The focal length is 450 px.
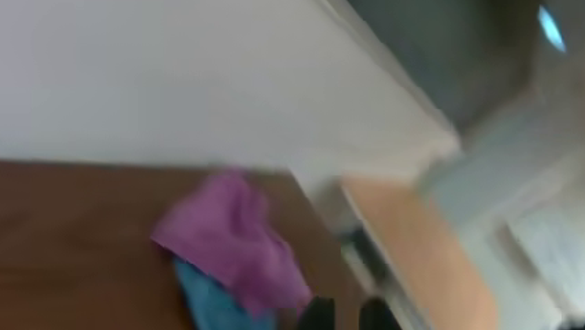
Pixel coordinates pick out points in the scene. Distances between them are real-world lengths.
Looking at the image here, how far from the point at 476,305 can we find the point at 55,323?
1415 millimetres

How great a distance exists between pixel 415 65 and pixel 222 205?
489 mm

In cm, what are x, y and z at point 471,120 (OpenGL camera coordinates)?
(56.0, 13.8, -134.5)

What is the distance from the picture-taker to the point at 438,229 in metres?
1.715

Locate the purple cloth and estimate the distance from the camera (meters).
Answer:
(231, 235), 0.725 meters

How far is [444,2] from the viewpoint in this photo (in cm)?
79.8

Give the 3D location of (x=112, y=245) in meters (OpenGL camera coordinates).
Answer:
(-0.216, -0.097, -0.572)

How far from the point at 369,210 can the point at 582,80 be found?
83.4 centimetres

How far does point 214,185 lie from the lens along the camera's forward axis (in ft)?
2.663

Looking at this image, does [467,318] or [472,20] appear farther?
[467,318]

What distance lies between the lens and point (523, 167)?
1498mm

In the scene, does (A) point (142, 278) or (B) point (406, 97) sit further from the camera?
(B) point (406, 97)

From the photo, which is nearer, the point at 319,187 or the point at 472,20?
the point at 472,20

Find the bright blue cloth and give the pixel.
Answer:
(224, 316)

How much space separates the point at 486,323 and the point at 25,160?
146.7 centimetres

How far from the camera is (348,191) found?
1.308 metres

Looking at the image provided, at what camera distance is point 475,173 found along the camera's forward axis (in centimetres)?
158.1

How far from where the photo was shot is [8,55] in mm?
424

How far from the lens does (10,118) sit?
0.488 meters
